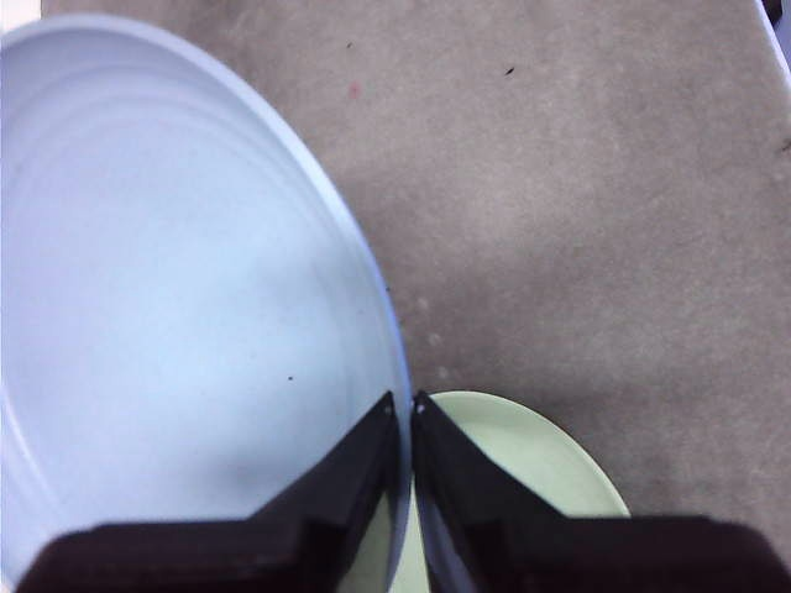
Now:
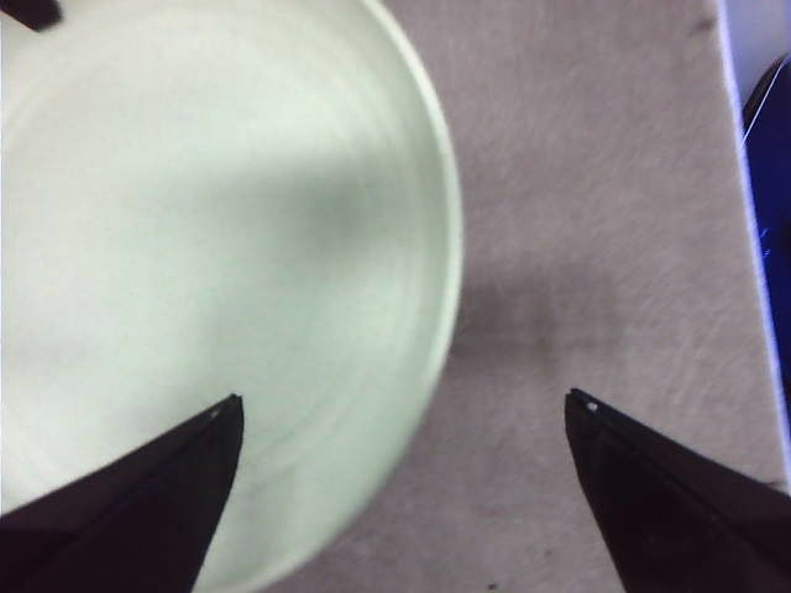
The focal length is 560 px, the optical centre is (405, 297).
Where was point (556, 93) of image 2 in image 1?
[639, 225]
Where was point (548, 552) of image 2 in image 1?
out of view
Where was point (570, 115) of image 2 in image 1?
[657, 246]
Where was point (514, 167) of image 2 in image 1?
[604, 299]
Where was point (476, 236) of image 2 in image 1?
[572, 369]
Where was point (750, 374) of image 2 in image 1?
out of view
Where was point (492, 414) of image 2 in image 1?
hidden
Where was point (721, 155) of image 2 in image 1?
out of view
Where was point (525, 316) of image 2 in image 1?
[636, 454]
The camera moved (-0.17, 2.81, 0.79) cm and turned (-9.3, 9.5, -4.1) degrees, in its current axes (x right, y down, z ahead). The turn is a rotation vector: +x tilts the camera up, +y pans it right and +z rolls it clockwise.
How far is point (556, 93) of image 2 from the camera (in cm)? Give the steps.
Match in image 1: (639, 225)
Lens distortion: small
Corrected for the turn = (639, 225) rotated by (9.3, -9.5, 4.1) degrees = (549, 150)
Parallax in y = 150 - 93 = 57 px
Pixels from centre = 150 - 297 = -147 px
Depth = (focal length × move down - pixels from centre × move ahead) / parallax = (560 × 2.81 - (-147) × 0.79) / 57 = (1573.6 - (-116.13)) / 57 = 1689.73 / 57 = 29.6 cm
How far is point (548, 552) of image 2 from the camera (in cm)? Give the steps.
Match in image 1: out of view, so can't triangulate
Depth ≈ 31.6 cm
